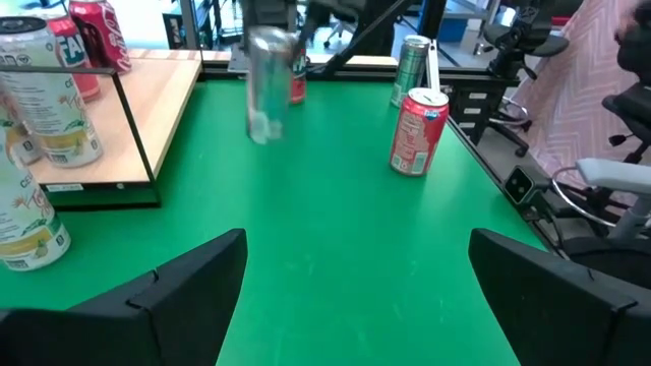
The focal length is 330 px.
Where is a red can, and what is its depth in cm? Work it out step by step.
Position in the image: (423, 110)
Endpoints: (404, 172), (431, 89)
Span in pixels = √((431 − 404)² + (172 − 89)²) = 87 px
Actual span ≈ 12.5 cm
Depth = focal length × actual span ÷ span in pixels = 330 × 12.5 ÷ 87 = 47.4 cm
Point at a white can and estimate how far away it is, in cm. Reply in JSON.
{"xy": [46, 95], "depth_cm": 33.0}
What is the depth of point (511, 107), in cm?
239.0
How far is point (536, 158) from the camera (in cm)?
220.5
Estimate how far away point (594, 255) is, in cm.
69.7
